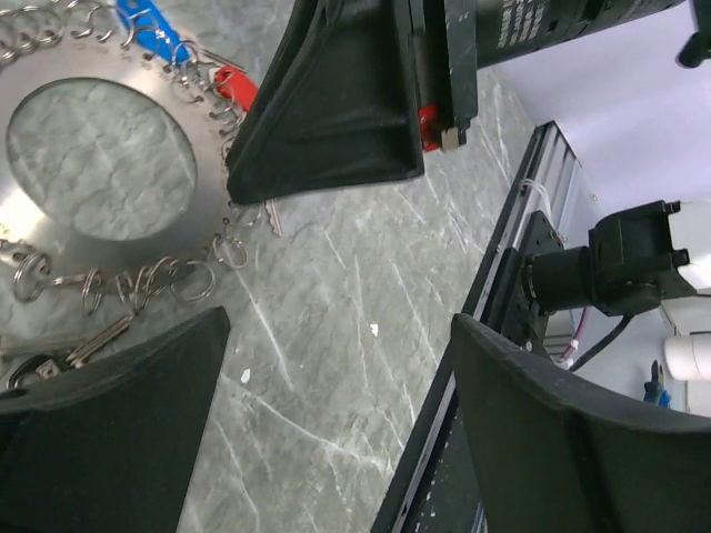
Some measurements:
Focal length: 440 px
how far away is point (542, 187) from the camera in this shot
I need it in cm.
About 55.9cm.
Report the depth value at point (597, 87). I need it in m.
Close to 0.576m.
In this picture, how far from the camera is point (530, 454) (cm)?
Point (530, 454) sits about 7.9cm away.
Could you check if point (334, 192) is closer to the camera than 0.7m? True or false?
true
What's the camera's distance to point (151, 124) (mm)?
Estimated at 243mm.
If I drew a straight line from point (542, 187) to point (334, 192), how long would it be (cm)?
roughly 35.3cm
